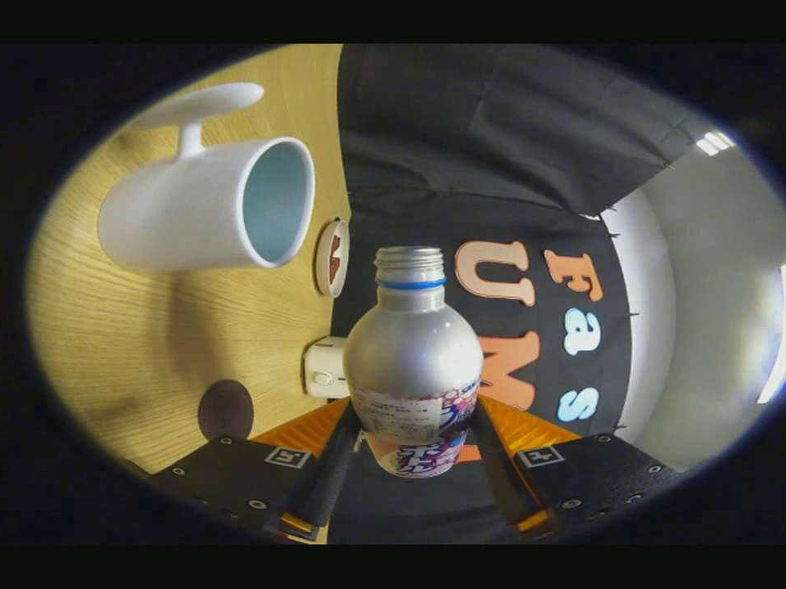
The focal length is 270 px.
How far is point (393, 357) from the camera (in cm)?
10.1
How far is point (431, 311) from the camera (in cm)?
11.0
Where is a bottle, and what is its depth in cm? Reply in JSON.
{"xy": [413, 358], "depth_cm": 10.0}
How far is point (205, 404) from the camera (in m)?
0.17
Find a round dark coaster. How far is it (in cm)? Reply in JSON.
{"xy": [224, 410], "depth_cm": 20.3}
